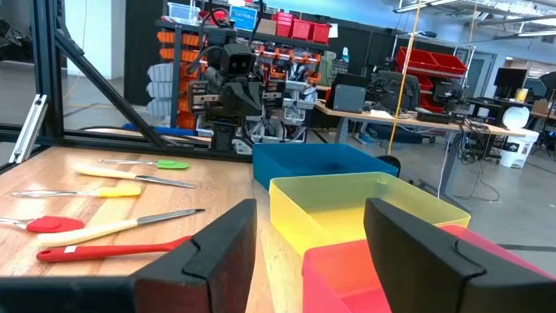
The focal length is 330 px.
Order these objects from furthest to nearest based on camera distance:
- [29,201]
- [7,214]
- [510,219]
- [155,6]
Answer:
1. [155,6]
2. [510,219]
3. [29,201]
4. [7,214]

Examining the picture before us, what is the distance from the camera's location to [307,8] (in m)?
4.767

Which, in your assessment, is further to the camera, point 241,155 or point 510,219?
point 510,219

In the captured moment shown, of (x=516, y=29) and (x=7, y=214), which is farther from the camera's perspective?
(x=516, y=29)

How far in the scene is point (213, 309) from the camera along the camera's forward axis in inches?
2.42

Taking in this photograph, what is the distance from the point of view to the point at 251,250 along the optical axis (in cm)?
9.4

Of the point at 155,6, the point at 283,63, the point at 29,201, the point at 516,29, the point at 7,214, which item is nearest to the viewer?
the point at 7,214

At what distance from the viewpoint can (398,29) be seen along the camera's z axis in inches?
193.88

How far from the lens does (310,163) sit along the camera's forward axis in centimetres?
74.6

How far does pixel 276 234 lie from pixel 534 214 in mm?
3584

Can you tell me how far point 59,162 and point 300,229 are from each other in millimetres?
490

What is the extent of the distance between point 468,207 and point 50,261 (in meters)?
3.383

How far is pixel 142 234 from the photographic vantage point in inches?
16.85

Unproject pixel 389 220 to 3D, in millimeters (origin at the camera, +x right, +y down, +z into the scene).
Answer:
(30, 17, 87)

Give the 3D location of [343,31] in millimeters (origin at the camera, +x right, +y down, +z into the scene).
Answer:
(939, -1791, 4628)

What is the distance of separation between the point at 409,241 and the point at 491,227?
316.3 centimetres

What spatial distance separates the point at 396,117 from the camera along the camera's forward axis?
7.276ft

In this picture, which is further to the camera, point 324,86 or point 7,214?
point 324,86

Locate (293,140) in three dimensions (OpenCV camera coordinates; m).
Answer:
(0.115, -0.119, 2.417)

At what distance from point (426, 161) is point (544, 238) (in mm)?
1563

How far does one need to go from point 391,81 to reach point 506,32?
365.4 cm

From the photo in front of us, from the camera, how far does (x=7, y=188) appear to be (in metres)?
0.490

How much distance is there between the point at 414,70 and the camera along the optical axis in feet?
15.202
